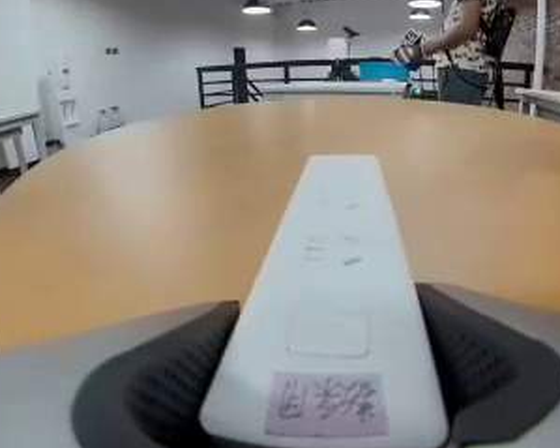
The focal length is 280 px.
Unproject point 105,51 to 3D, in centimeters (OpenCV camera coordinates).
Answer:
(-219.6, -195.6, 278.3)

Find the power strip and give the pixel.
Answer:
[334, 267]

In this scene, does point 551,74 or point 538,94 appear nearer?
point 538,94

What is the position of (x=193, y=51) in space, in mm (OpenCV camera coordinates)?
(-1404, -2575, 3771)

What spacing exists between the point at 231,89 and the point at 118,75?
1.485 metres

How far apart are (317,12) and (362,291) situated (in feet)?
17.375

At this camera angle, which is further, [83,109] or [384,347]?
[83,109]

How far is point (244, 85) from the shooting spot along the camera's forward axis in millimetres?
3474

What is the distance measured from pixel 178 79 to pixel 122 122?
1.092 meters

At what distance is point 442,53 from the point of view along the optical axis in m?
1.014

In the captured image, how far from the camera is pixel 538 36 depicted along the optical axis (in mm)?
1765

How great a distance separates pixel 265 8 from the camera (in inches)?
128.55

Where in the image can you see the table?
(132, 222)

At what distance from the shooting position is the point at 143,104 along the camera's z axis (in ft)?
11.323

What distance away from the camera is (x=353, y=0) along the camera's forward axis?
366.7 cm

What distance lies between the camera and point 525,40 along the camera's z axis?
6.875 feet

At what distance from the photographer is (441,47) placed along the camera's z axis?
957 millimetres

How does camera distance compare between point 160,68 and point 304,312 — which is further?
point 160,68

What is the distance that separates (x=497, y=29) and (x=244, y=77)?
314.3cm
